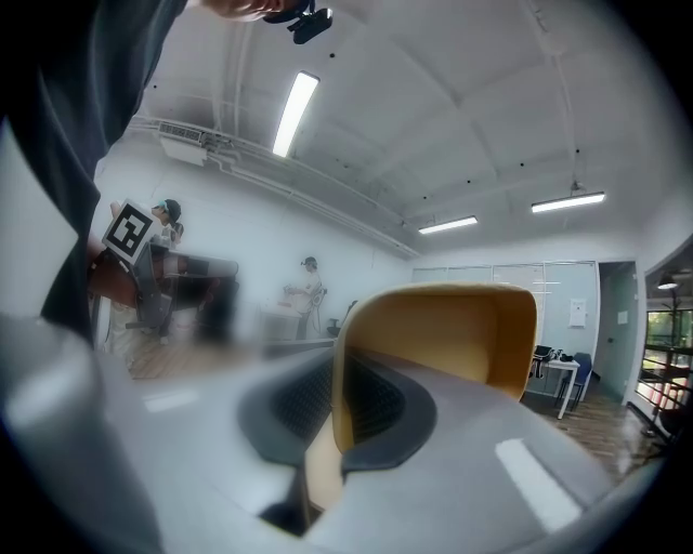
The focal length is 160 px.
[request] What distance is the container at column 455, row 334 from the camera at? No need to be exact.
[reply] 11 centimeters
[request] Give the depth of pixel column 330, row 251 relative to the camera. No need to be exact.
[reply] 366 centimeters
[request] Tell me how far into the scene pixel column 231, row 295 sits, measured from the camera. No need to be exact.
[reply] 245 centimeters
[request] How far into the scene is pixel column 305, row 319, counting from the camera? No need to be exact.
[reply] 264 centimeters
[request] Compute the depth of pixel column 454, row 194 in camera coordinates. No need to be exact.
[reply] 308 centimeters
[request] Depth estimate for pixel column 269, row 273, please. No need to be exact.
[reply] 296 centimeters
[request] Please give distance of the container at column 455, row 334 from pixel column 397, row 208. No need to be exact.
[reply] 479 centimeters
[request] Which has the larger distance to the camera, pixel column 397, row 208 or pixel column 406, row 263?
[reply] pixel column 406, row 263
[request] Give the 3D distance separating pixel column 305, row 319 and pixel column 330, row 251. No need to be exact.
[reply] 167 centimeters
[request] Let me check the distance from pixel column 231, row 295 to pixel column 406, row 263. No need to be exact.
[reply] 473 centimeters
